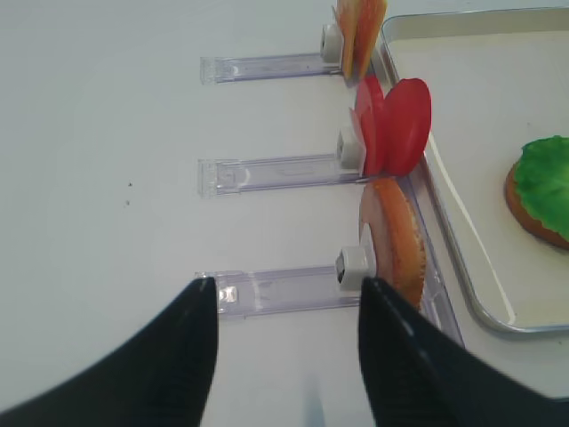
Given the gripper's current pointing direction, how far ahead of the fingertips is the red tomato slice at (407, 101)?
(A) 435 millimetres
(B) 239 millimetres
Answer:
B
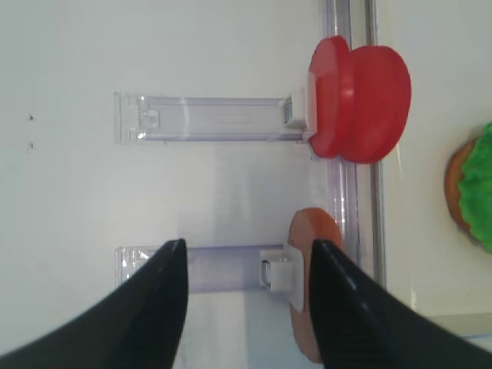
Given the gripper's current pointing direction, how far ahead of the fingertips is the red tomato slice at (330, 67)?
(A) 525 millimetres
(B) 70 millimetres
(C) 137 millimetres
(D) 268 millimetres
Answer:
C
